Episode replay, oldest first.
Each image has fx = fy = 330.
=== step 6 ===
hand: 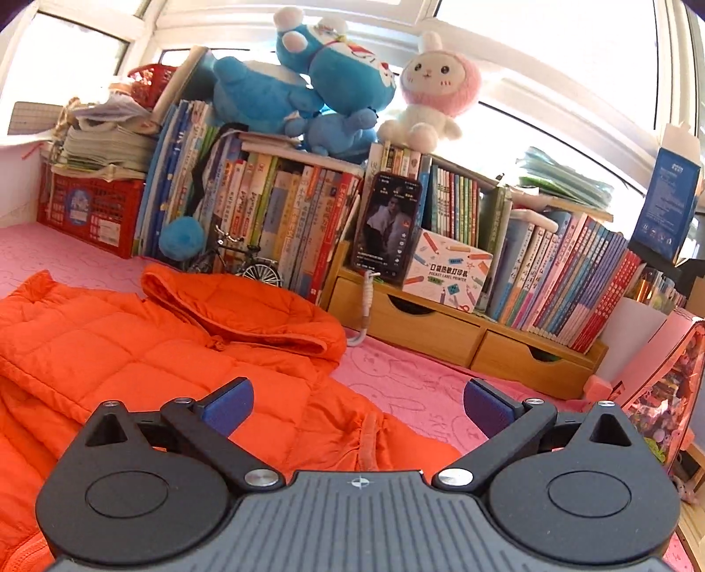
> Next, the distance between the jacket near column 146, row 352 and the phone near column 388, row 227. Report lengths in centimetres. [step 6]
Going straight from the jacket near column 146, row 352 to the phone near column 388, row 227 covers 38.4 centimeters.
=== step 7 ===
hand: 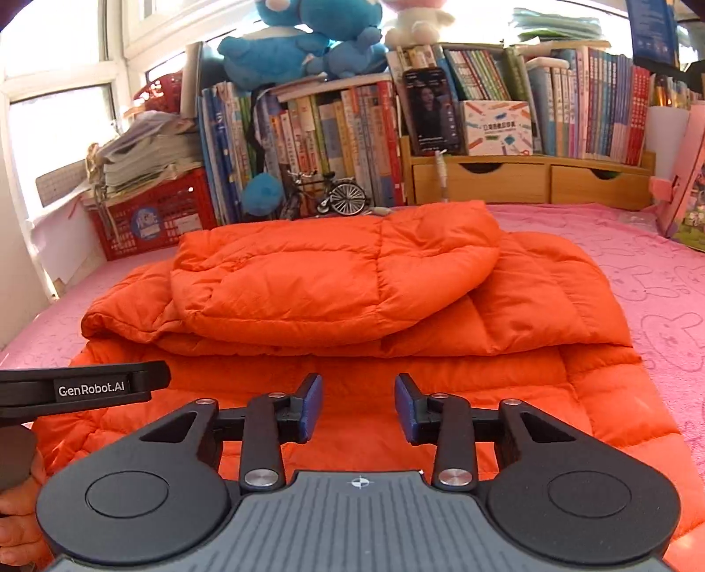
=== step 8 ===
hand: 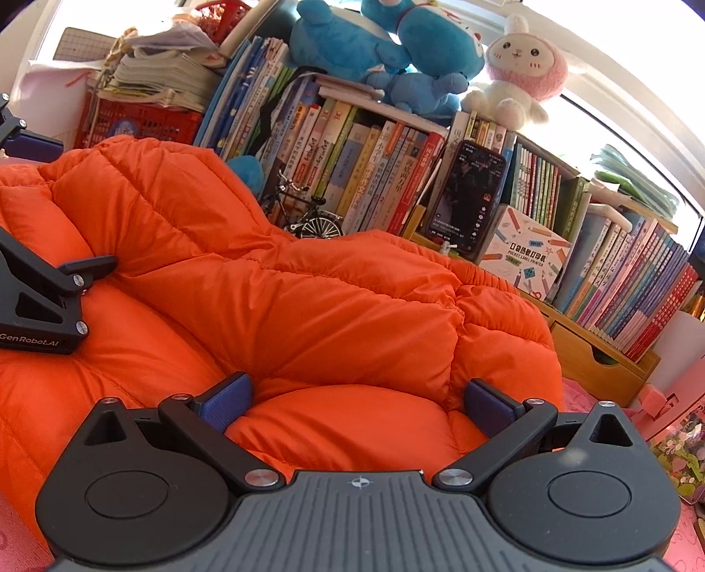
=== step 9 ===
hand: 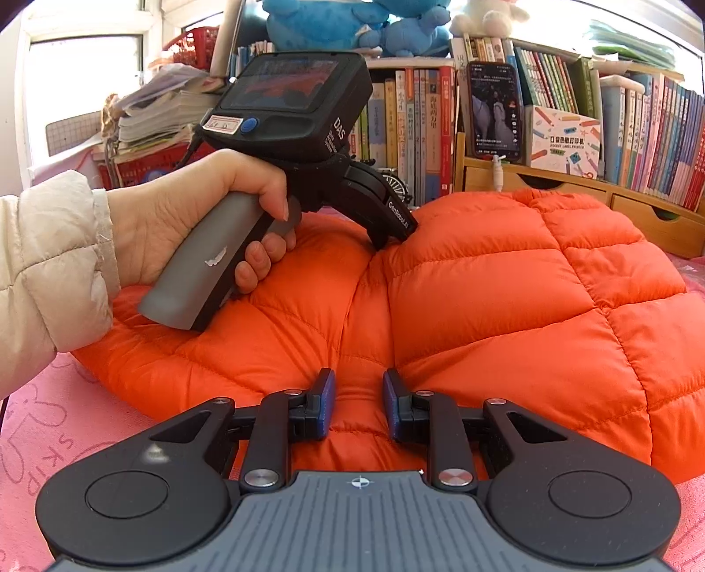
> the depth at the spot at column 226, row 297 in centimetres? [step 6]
Along the camera's viewing axis, the spot at column 226, row 297 is 40.5 centimeters out.
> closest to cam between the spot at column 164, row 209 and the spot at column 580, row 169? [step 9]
Out of the spot at column 164, row 209 and the spot at column 580, row 169, closest to the camera is the spot at column 164, row 209.
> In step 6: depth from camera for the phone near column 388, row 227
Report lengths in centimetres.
In camera coordinates, the phone near column 388, row 227 has a depth of 49.4 centimeters.
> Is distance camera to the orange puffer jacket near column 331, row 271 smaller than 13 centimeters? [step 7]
No.
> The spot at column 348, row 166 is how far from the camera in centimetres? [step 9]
In camera coordinates, the spot at column 348, row 166 has a depth of 19.8 centimeters.
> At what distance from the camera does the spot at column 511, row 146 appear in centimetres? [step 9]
The camera's distance to the spot at column 511, row 146 comes out to 41.1 centimeters.
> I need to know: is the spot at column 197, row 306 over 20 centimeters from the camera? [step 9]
No.
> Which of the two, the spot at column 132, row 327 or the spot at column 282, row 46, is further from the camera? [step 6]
Of the spot at column 132, row 327 and the spot at column 282, row 46, the one farther from the camera is the spot at column 282, row 46.
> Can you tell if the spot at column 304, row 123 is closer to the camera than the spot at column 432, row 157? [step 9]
Yes.
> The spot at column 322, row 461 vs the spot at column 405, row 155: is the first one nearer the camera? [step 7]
Yes.
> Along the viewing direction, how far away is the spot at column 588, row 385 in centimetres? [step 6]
The depth of the spot at column 588, row 385 is 39.3 centimeters.
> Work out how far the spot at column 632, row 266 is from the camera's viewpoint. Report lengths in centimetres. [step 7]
The spot at column 632, row 266 sits 28.8 centimeters from the camera.
